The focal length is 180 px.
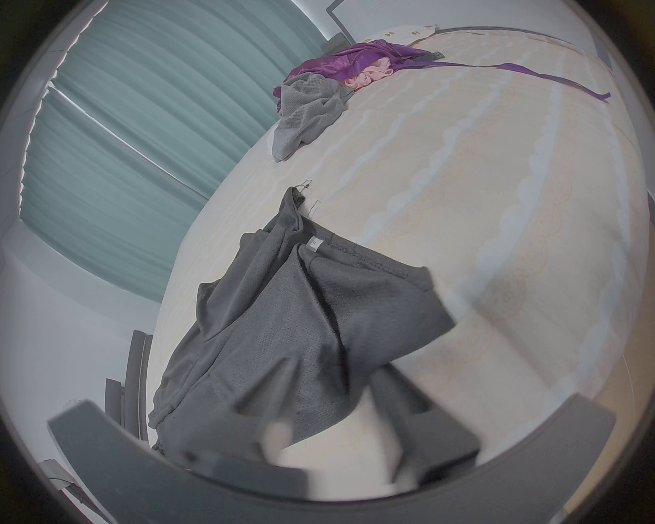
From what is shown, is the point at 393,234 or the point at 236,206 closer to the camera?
the point at 393,234

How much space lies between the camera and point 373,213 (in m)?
0.14

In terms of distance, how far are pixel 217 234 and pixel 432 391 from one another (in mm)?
497

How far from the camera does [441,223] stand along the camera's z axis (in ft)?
0.33

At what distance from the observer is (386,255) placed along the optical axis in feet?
0.37

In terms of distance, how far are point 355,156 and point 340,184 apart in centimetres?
4.7

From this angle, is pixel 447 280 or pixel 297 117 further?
pixel 297 117

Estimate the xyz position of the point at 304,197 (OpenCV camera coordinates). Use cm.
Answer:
(-2.7, -7.8, 20.8)

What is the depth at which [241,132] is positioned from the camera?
1.05 metres

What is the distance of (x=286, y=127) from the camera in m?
0.30

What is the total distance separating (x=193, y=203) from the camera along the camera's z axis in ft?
4.30

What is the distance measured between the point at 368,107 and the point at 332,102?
8.2cm

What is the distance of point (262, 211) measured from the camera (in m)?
0.28

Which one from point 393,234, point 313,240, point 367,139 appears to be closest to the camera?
point 393,234

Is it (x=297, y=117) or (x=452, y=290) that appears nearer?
(x=452, y=290)

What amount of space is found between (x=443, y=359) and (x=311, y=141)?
379mm

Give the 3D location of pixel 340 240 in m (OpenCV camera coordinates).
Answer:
(0.012, -0.018, 0.144)

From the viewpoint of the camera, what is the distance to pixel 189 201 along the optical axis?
127.8cm

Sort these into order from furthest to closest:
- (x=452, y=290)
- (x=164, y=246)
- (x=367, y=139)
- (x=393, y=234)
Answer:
(x=164, y=246) → (x=367, y=139) → (x=393, y=234) → (x=452, y=290)

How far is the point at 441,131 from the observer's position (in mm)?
127

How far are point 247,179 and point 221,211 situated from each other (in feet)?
0.45

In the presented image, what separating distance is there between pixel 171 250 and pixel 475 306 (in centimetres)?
226.0

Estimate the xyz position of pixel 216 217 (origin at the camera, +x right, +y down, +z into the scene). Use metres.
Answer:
(-0.371, -0.150, 0.525)
